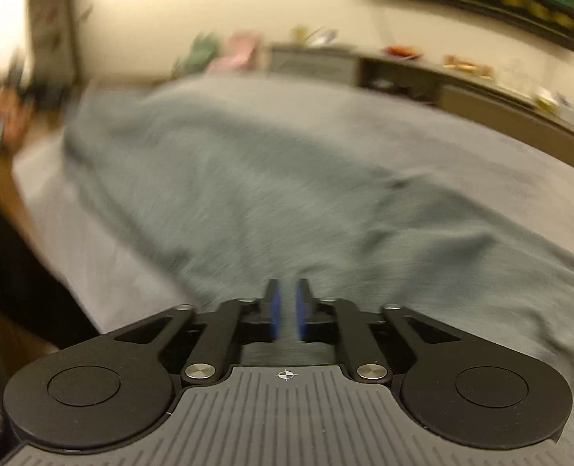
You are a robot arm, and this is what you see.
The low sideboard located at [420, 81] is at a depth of 139.9 centimetres.
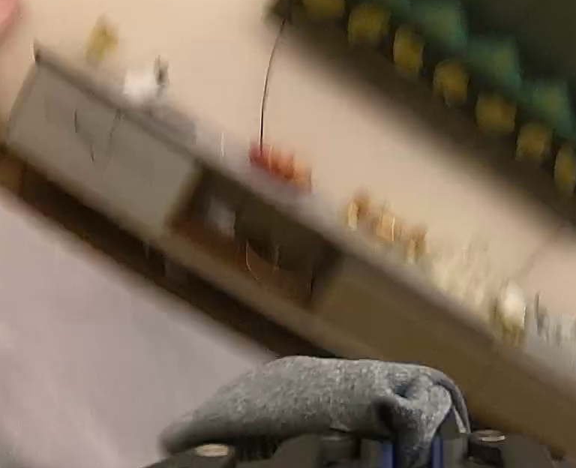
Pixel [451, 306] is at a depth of 160.0 centimetres.
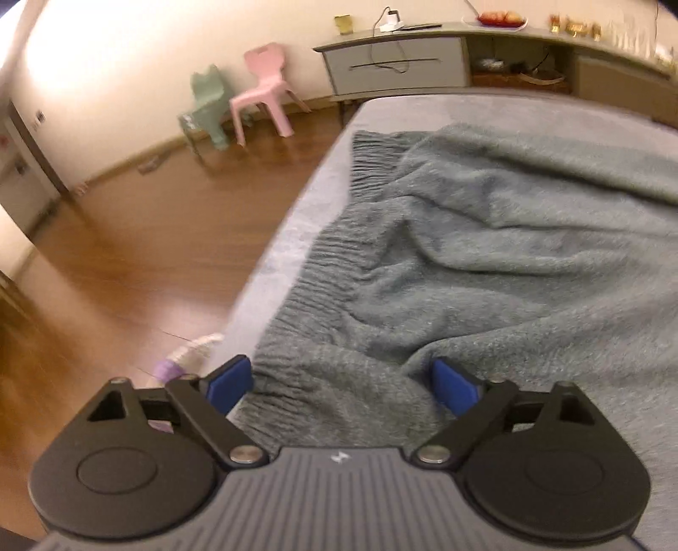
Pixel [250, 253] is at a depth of 100.3 centimetres.
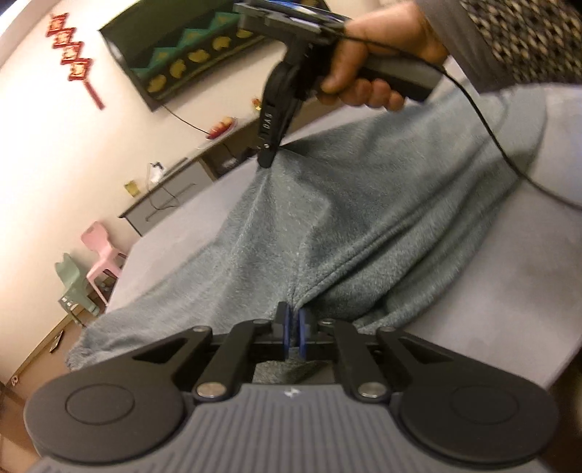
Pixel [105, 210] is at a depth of 165.6 centimetres.
